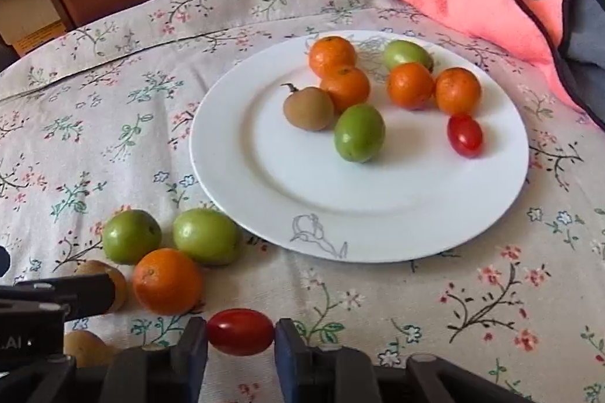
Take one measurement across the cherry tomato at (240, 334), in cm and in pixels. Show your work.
Real size ≈ 1.6 cm
Edges: (240, 308), (240, 356)
Apparent size = 356 - 308 = 48 px
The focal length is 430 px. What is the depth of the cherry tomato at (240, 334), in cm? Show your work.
Depth = focal length · real size / apparent size = 430 · 1.6 / 48 = 14.3 cm
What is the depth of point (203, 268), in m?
0.219
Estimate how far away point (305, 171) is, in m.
0.239
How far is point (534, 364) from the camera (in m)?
0.152
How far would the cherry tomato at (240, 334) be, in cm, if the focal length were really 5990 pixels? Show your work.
Depth = focal length · real size / apparent size = 5990 · 1.6 / 48 = 199.7 cm
